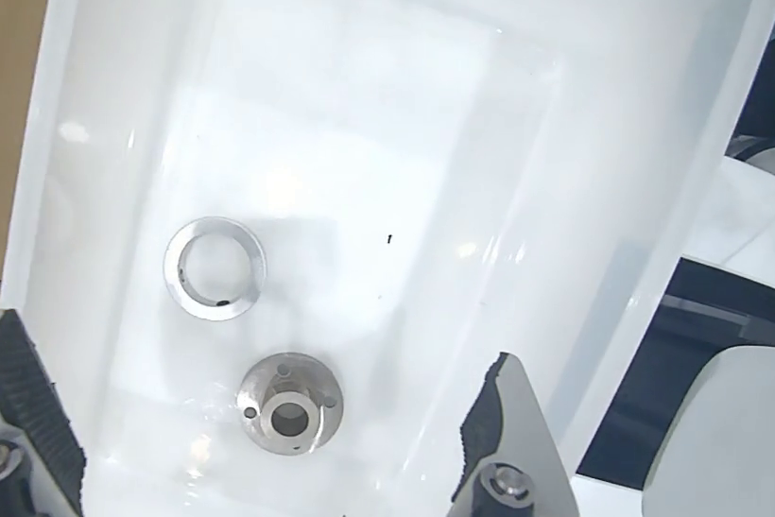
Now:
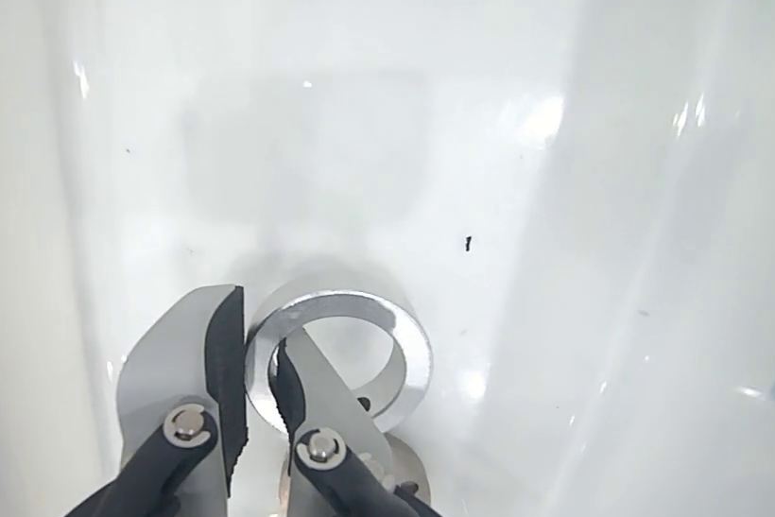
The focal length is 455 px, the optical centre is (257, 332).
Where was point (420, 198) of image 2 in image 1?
[365, 207]
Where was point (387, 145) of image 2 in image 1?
[352, 172]
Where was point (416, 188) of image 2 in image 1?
[363, 201]
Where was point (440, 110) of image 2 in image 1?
[383, 159]
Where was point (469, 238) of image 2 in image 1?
[389, 235]
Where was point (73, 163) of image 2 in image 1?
[159, 137]
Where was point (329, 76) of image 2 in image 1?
[327, 126]
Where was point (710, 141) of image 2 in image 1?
[525, 208]
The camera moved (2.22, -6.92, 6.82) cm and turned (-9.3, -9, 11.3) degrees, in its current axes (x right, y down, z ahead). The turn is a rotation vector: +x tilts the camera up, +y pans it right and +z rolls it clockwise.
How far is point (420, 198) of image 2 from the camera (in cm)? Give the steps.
In image 1: (365, 207)
Lens distortion: small
Corrected for the turn = (365, 207) rotated by (9.3, 9, -11.3) degrees = (416, 86)
Shift in y = 86 - 198 = -112 px
Pixels from centre = 86 - 332 = -246 px
Depth = (focal length × move down - pixels from centre × move ahead) / shift = (455 × (-6.92) - (-246) × 6.82) / (-112) = (-3148.6 - (-1677.72)) / (-112) = -1470.88 / (-112) = 13.1 cm
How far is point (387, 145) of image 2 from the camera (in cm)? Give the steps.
In image 1: (352, 172)
Lens distortion: small
Corrected for the turn = (352, 172) rotated by (9.3, 9, -11.3) degrees = (394, 48)
Shift in y = 48 - 145 = -97 px
Pixels from centre = 48 - 332 = -284 px
Depth = (focal length × move down - pixels from centre × move ahead) / shift = (455 × (-6.92) - (-284) × 6.82) / (-97) = (-3148.6 - (-1936.88)) / (-97) = -1211.72 / (-97) = 12.5 cm
